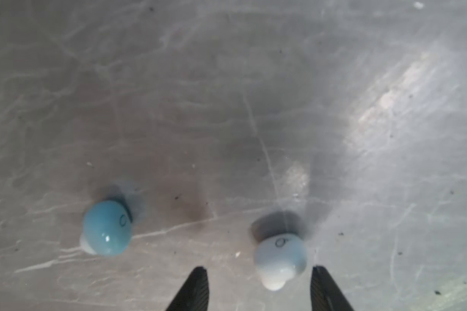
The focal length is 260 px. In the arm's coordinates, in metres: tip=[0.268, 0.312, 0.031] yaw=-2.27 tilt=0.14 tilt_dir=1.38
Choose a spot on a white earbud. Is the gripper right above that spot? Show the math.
White earbud: at (281, 258)
Going straight down, the gripper lands at: (258, 262)
Offset right in the image: about 0.009 m
Offset up in the image: about 0.003 m
Image right, in the arm's axes = (cos(yaw), sin(yaw)) = (cos(-2.27), sin(-2.27)) = (-0.644, -0.765)
Image up, in the arm's axes = (-sin(yaw), cos(yaw)) = (0.765, -0.644)
Move = offset right * image right + offset up * image up = 0.009 * (-0.644, -0.765) + 0.003 * (0.765, -0.644) = (-0.004, -0.009) m
New position = tip + move = (0.268, 0.312) + (-0.004, -0.009) = (0.264, 0.303) m
Length of the move = sqrt((-0.004)^2 + (-0.009)^2) = 0.010 m
Lined up (within 0.02 m)? 0.010 < 0.02, so yes
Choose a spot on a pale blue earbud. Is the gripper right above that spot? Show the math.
Pale blue earbud: at (107, 219)
Going straight down, the gripper lands at: (258, 262)
Offset right in the image: about -0.057 m
Offset up in the image: about 0.016 m
Image right, in the arm's axes = (cos(yaw), sin(yaw)) = (cos(-2.27), sin(-2.27)) = (-0.644, -0.765)
Image up, in the arm's axes = (-sin(yaw), cos(yaw)) = (0.765, -0.644)
Move = offset right * image right + offset up * image up = -0.057 * (-0.644, -0.765) + 0.016 * (0.765, -0.644) = (0.049, 0.033) m
New position = tip + move = (0.268, 0.312) + (0.049, 0.033) = (0.317, 0.345) m
Length of the move = sqrt(0.049^2 + 0.033^2) = 0.059 m
Lined up (within 0.02 m)? 0.059 >= 0.02, so no
